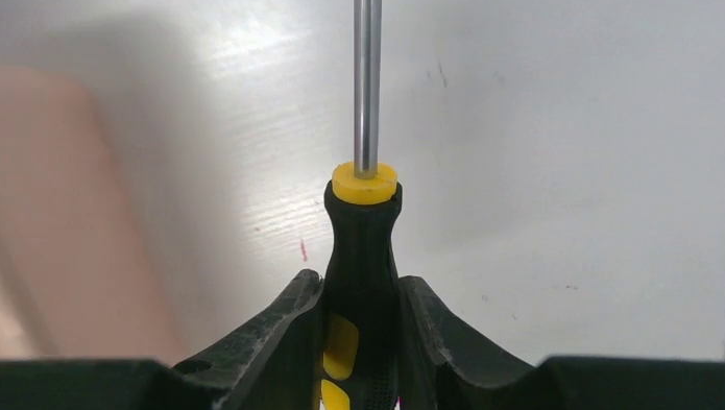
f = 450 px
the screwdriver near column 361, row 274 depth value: 11.5 cm
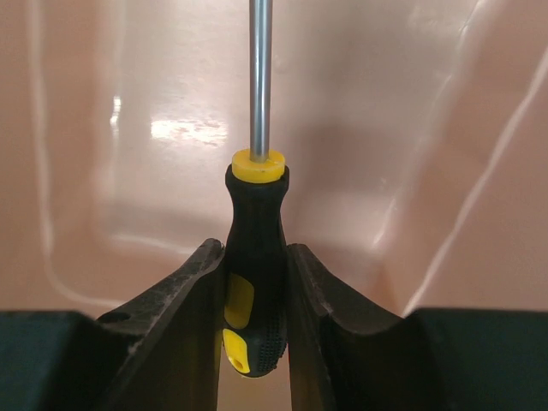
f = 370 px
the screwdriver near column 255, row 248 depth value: 11.6 cm
